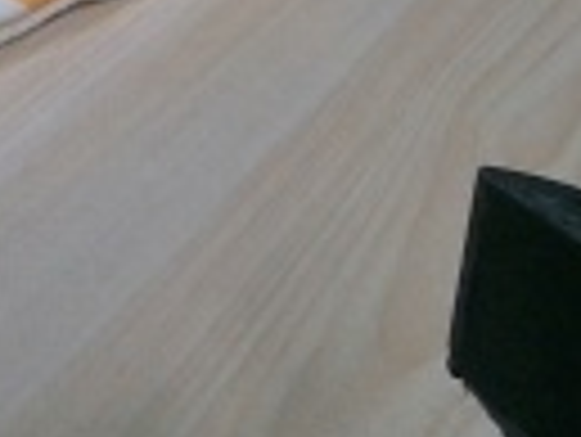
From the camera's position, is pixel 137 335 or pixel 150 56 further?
pixel 150 56

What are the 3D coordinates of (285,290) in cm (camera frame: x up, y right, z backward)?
(-1.2, -0.2, -16.6)

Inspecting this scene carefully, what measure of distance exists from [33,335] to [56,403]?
0.038 ft

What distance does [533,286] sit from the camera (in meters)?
0.095

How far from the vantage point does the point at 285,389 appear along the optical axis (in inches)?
6.16

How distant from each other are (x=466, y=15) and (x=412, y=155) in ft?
0.139

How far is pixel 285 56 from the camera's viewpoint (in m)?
0.196

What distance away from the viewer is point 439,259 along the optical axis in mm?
178

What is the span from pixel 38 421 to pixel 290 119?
2.99 inches

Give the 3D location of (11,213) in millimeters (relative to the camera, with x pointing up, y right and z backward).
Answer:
(1, -46, -159)

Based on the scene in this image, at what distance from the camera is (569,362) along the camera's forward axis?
0.092m

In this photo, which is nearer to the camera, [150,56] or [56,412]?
[56,412]

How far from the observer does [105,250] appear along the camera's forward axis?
0.160 metres

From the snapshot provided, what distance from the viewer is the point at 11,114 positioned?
170mm

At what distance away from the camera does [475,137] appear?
0.196 m

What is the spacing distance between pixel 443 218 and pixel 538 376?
89 millimetres

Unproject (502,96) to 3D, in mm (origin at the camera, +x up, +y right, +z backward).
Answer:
(24, 39, -204)

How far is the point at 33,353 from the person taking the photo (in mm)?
147

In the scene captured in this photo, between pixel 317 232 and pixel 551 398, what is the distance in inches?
3.29

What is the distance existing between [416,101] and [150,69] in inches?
2.02
